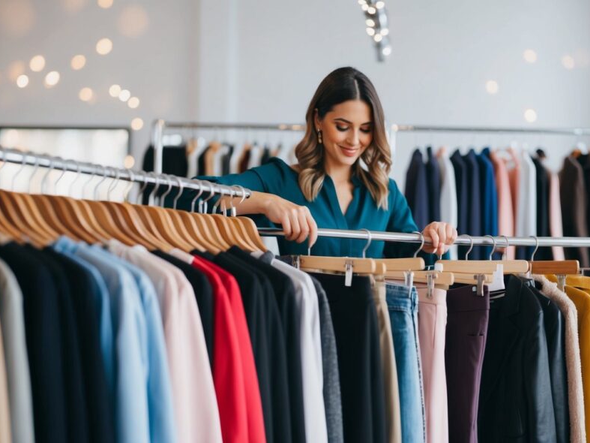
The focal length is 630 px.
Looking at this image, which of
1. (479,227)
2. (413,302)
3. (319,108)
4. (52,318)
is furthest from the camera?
(479,227)

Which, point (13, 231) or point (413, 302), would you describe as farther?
point (413, 302)

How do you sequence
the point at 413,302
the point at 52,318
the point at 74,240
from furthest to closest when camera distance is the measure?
the point at 413,302 > the point at 74,240 > the point at 52,318

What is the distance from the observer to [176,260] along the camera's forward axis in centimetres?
111

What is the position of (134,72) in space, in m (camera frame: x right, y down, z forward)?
(-1.25, -1.16, 5.03)

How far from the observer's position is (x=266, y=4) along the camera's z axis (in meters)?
4.93

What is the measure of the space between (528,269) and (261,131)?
364 centimetres

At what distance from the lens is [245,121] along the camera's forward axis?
489 centimetres

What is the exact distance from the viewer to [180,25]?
5.01 meters

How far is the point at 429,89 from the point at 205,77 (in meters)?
1.71

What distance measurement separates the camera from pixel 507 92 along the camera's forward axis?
482cm

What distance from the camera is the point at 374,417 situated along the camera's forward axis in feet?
3.92

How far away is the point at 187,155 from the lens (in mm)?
3823

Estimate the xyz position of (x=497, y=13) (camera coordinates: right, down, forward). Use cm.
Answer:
(157, -162, 485)

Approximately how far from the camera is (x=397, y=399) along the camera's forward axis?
1254mm

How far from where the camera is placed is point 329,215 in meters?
2.06

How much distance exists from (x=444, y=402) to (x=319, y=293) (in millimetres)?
407

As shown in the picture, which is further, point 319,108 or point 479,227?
point 479,227

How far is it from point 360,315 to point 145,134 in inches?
160

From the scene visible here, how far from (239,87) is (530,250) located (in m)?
2.58

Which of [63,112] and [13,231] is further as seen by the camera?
[63,112]

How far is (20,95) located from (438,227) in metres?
4.46

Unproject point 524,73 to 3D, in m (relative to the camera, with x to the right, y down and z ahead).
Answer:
(1.78, -1.15, 4.83)
